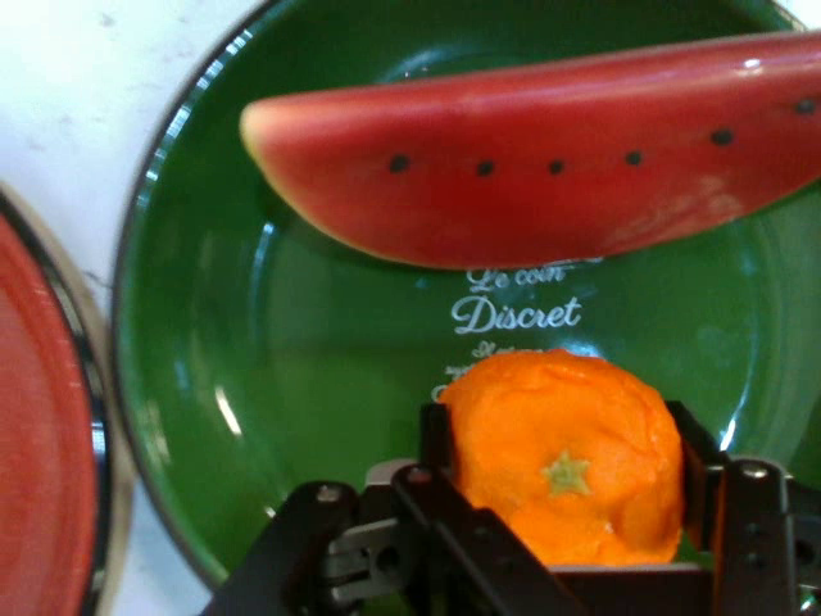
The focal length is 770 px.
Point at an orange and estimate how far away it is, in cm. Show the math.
Position in the image: (568, 445)
Edge pixels: (456, 458), (681, 458)
Size in pixels = 681 - 456 = 225 px
Physical size ≈ 4.7 cm
Distance from the camera = focal length × physical size / size in pixels = 770 × 4.7 / 225 = 16.1 cm
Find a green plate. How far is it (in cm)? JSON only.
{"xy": [280, 356], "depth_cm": 24.4}
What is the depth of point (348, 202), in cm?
19.4
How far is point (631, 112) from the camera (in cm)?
17.2
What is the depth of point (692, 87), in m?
0.168
